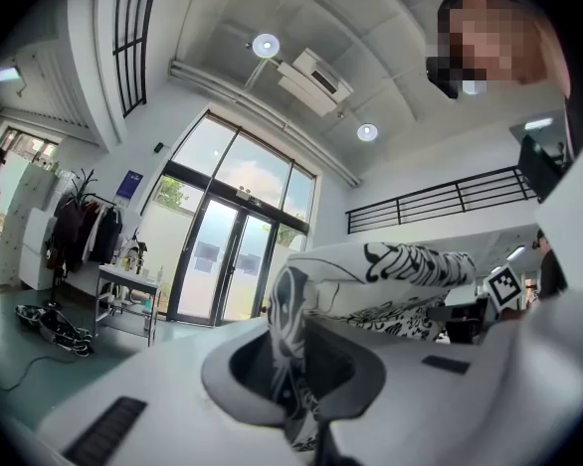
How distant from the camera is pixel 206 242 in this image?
8.129 ft

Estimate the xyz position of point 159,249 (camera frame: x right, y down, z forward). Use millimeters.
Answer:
(-2149, 253, 1970)

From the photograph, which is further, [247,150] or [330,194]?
[330,194]

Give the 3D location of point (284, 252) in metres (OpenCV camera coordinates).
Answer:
(-0.172, 0.457, 3.413)

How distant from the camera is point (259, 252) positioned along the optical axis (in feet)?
10.005

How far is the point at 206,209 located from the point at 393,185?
454.5 cm

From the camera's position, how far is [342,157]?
4.907 meters

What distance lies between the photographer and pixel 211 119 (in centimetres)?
284.7

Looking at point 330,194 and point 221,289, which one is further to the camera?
point 330,194

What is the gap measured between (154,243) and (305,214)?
342.7 centimetres

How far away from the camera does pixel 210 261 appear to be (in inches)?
97.00

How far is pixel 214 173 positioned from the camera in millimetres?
2726

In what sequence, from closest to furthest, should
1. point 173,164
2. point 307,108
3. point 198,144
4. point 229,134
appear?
point 173,164 → point 198,144 → point 229,134 → point 307,108

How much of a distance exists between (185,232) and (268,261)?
5.535 feet

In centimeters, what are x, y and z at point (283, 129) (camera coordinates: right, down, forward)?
(-20.6, -262.1, 340.1)

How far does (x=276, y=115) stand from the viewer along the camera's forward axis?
121.12 inches

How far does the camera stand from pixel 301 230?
3780mm

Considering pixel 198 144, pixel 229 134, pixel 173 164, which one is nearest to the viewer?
pixel 173 164

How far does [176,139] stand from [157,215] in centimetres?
141.5

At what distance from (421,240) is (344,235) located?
2119 millimetres

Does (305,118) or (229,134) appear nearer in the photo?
(229,134)

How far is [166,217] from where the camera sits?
6.942 ft

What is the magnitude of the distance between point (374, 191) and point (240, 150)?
3794 mm
